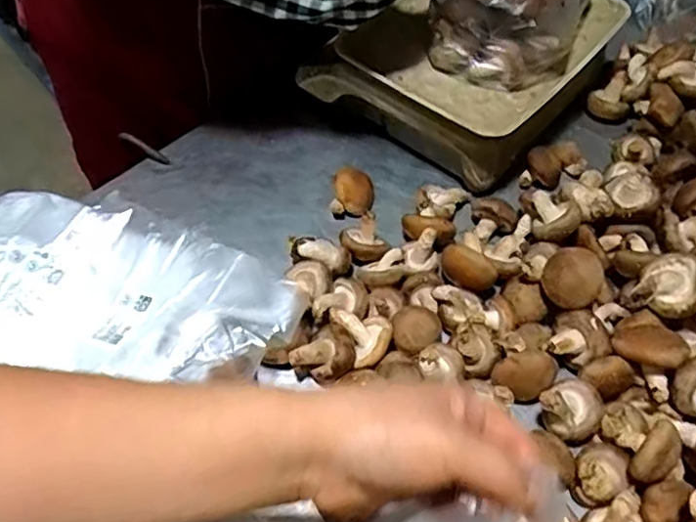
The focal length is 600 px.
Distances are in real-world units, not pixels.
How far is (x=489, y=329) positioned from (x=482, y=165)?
179 millimetres

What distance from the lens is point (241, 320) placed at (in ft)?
1.569

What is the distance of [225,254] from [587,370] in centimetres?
31.6

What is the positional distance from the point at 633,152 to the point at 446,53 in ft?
0.761

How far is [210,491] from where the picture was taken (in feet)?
0.832

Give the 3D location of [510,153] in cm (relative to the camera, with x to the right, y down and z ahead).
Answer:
(16.7, -11.0, 61.2)

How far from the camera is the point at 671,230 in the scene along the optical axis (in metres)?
0.558

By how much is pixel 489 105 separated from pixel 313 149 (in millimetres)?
193

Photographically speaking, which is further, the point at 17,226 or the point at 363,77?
the point at 363,77

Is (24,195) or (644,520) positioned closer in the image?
(644,520)

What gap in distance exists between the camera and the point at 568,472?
0.451 m

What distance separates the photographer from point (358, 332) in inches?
19.55

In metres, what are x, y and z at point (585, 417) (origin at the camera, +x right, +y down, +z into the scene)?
(0.185, 0.123, 0.467)

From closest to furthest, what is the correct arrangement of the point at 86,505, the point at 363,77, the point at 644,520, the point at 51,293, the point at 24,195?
1. the point at 86,505
2. the point at 644,520
3. the point at 51,293
4. the point at 24,195
5. the point at 363,77

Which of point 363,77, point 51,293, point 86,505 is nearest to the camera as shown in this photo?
point 86,505

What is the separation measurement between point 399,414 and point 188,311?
0.949ft

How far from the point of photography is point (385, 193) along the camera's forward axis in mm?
629

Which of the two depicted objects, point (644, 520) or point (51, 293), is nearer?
point (644, 520)

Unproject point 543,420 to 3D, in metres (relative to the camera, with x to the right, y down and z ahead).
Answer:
(0.159, 0.130, 0.486)

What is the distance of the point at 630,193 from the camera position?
1.808ft

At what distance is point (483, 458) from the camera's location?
0.250m

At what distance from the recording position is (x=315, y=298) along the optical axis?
1.674 ft

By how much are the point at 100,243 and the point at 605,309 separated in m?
0.456
